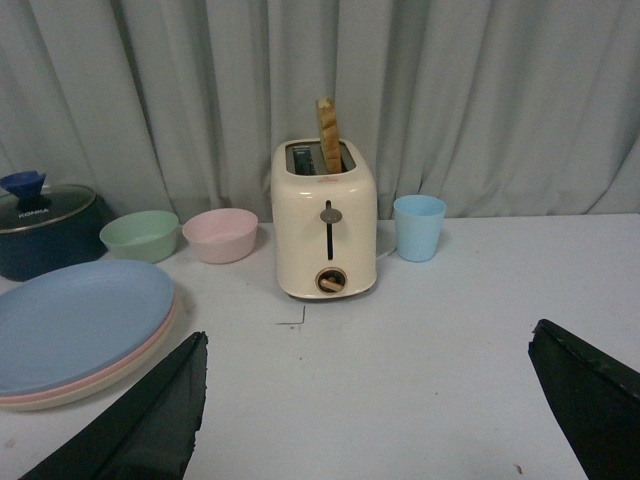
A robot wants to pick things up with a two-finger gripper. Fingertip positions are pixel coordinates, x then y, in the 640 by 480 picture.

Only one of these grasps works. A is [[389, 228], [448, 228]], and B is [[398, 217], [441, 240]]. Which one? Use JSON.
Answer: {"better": "A", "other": "slips"}

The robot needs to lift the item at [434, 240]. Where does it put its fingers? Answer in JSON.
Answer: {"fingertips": [[386, 228], [447, 236]]}

